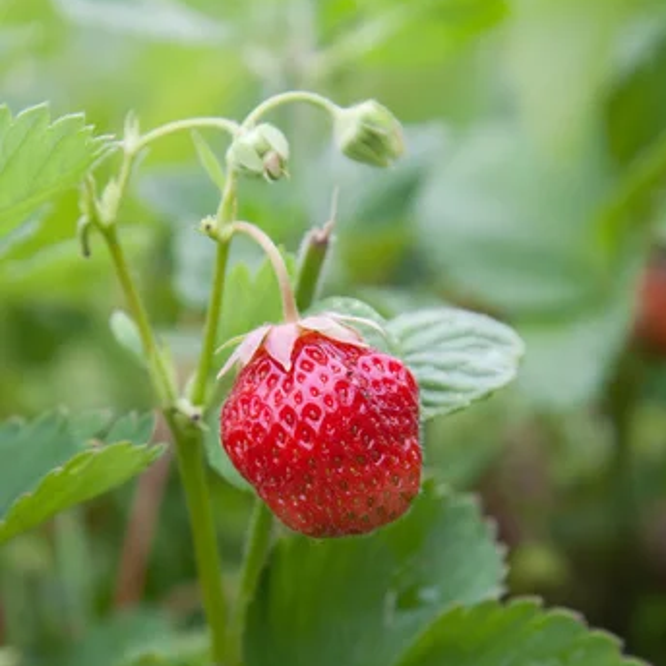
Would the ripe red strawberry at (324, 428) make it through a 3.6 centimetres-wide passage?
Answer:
yes
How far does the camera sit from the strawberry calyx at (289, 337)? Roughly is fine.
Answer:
About 22 centimetres.
